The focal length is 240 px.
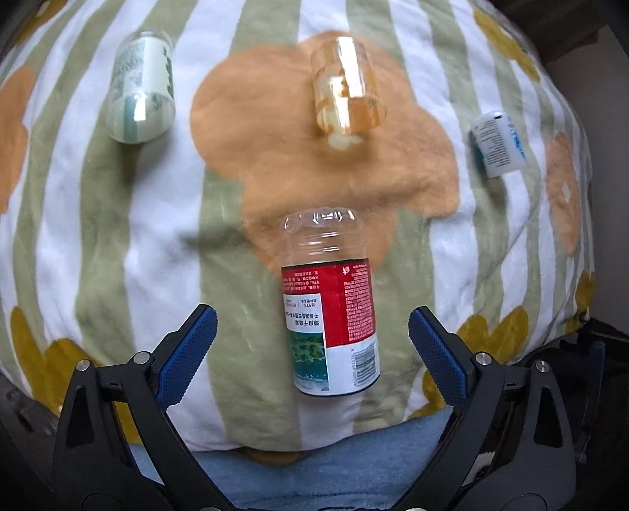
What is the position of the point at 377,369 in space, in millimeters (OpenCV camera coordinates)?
(43, 87, 146)

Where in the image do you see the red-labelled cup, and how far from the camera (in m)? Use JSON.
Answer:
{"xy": [331, 310], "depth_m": 0.137}

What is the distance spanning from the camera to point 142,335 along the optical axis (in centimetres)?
14.8

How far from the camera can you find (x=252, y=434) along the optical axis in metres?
0.17

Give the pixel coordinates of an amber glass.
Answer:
(346, 91)

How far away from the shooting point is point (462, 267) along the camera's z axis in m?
0.22

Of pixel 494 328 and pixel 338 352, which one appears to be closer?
pixel 338 352

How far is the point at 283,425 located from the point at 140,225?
0.21m

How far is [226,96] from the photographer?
0.18 m

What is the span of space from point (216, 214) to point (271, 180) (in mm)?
51

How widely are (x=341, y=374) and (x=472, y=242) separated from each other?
197 millimetres

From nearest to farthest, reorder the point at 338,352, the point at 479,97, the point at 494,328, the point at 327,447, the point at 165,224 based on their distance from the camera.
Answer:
the point at 338,352
the point at 165,224
the point at 327,447
the point at 494,328
the point at 479,97

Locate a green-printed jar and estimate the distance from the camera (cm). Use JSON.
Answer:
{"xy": [141, 86], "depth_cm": 11.0}

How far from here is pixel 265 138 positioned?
0.19m

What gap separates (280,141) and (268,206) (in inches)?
2.26

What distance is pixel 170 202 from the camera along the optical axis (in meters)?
0.17

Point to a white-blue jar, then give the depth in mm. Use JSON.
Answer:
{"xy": [500, 144], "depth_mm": 199}

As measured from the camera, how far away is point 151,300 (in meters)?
0.15

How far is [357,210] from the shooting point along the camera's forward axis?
0.654 feet

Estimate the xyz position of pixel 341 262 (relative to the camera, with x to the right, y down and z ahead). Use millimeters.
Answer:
(16, 12, 140)

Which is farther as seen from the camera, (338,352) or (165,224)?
(165,224)
